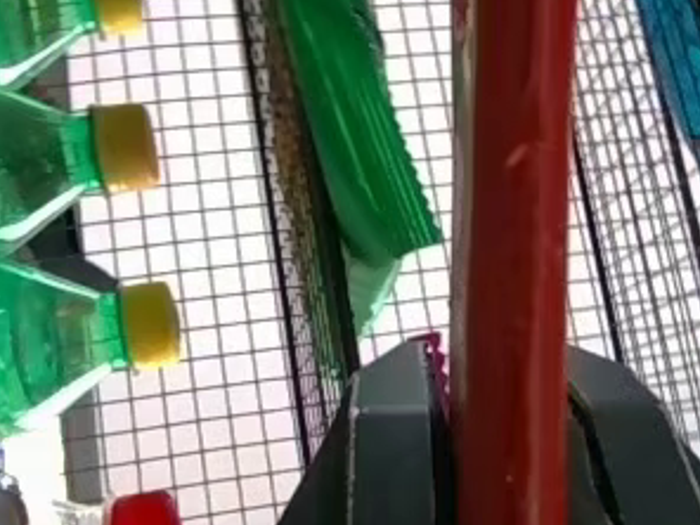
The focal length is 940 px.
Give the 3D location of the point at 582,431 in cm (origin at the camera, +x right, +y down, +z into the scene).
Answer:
(1.9, 1.4, 7.5)

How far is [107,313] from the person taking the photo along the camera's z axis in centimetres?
31.0

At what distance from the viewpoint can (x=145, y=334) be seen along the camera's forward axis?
12.17 inches

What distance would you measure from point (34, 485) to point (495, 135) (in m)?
0.245

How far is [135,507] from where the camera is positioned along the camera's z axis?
0.258 m

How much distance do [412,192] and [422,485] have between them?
129mm

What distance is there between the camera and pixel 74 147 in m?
0.311

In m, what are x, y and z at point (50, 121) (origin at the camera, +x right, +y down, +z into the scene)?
(-0.098, -0.046, 0.310)

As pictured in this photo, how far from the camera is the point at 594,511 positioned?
68 millimetres

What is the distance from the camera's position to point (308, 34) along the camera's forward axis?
20.2 cm

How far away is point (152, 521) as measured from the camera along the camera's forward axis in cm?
25.7

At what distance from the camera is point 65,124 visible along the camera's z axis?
0.311 m

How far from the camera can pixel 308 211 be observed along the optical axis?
0.210 meters

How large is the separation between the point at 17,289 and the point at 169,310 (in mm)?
49

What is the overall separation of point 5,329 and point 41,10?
12.0 cm

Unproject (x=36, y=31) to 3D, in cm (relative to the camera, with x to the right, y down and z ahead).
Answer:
(-11.2, -8.3, 34.1)

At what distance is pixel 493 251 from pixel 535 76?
11 mm
